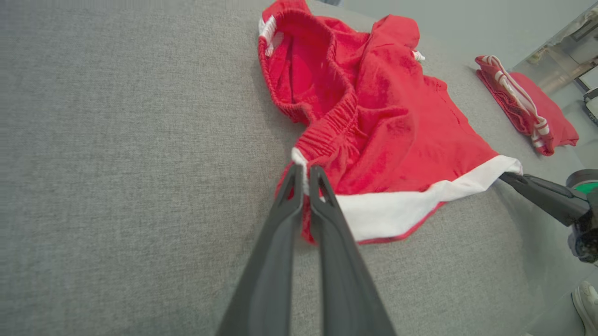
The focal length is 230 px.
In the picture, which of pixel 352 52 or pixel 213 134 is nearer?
pixel 213 134

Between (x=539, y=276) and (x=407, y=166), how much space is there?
19.4 centimetres

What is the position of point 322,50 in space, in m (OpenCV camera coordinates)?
(0.021, -0.095, 0.195)

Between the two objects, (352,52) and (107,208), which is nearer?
(107,208)

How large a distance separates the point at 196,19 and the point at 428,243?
0.904 ft

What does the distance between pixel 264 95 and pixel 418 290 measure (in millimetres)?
187

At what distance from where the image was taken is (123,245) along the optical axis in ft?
0.37

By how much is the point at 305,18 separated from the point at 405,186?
6.44 inches

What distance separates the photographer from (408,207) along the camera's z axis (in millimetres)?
167

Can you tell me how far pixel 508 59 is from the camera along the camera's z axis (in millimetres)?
886

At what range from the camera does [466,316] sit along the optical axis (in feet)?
0.55

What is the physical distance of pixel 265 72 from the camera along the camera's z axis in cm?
17.9

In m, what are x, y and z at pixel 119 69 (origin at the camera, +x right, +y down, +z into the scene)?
(-0.123, -0.063, 0.153)

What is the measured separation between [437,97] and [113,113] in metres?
0.32

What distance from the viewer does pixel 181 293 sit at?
4.44 inches

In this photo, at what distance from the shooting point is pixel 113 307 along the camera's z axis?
101 millimetres

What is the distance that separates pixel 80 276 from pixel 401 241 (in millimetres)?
192

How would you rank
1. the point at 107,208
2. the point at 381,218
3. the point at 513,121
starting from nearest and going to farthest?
the point at 107,208
the point at 381,218
the point at 513,121

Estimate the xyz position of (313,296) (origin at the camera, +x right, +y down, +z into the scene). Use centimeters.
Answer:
(1.0, 8.1, 13.4)

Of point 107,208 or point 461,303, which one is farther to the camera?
point 461,303

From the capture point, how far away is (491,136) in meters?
0.29

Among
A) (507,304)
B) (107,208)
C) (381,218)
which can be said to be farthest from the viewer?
(507,304)

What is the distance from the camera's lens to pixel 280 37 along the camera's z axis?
20.1cm
